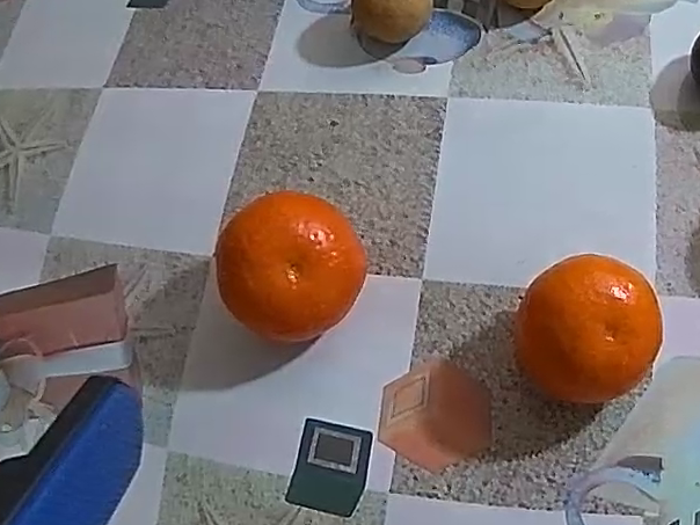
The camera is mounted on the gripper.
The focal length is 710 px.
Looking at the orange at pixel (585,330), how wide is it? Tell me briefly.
About 36 mm across.

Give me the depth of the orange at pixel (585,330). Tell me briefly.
The camera is 158 mm from the orange at pixel (585,330).

